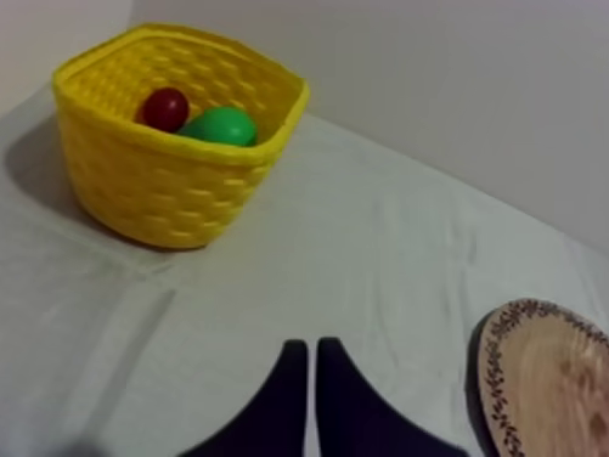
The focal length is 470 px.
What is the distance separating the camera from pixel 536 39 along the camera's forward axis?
1.743ft

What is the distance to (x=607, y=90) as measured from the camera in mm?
543

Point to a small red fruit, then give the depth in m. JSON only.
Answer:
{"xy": [164, 107], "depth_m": 0.439}

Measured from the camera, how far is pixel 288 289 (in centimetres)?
37.7

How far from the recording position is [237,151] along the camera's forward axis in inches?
11.51

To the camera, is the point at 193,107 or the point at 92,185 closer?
the point at 92,185

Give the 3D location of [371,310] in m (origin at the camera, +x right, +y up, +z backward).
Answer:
(0.056, -0.069, -0.390)

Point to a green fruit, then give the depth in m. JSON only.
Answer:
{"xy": [219, 125], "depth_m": 0.410}

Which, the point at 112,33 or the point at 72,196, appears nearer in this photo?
the point at 72,196

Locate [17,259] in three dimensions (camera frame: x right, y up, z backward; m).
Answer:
(-0.211, -0.022, -0.300)

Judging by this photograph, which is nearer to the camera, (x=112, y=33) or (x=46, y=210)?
(x=46, y=210)

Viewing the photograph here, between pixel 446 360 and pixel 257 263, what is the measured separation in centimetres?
17.9

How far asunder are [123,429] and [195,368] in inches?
2.61

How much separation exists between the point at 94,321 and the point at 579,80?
2.098 feet

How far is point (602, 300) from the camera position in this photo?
1.794 feet

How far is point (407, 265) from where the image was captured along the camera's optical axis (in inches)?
17.94

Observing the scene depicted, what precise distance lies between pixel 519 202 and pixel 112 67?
0.573 metres

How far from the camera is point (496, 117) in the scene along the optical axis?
1.964ft

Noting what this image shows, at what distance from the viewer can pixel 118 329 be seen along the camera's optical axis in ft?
0.956
